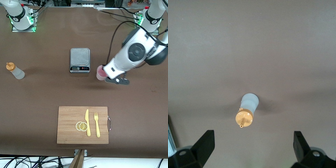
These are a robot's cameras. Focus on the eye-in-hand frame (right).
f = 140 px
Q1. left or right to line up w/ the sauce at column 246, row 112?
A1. left

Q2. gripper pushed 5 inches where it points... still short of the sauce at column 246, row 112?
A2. Yep

